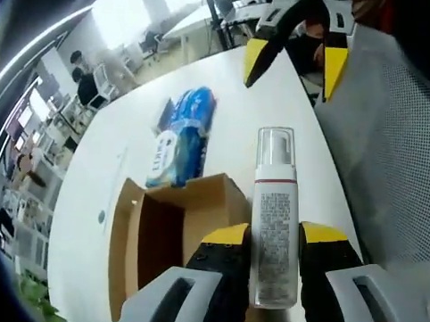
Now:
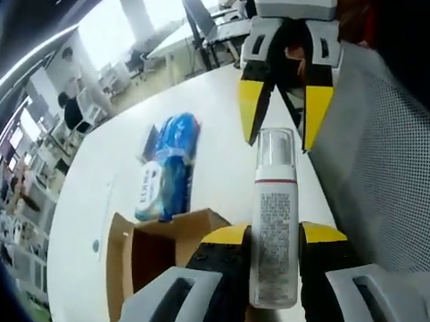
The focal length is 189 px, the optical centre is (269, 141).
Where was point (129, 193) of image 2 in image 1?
[142, 161]
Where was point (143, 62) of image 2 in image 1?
[157, 44]
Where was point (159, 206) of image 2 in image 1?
[171, 174]
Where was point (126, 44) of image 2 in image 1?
[140, 25]
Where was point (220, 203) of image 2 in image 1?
[233, 174]
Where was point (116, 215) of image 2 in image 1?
[127, 181]
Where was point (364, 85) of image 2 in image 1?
[380, 66]
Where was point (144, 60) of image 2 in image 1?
[158, 41]
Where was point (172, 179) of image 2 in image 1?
[187, 148]
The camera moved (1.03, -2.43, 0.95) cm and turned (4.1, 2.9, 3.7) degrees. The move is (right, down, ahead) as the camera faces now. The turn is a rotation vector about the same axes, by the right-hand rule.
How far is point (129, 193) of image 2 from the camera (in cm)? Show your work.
Same point in image 1: (142, 161)
Lens distortion: too large to triangulate
Depth ≈ 38.7 cm
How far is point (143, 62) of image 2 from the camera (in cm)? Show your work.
Same point in image 1: (157, 44)
Lens distortion: too large to triangulate
Depth ≈ 349.1 cm
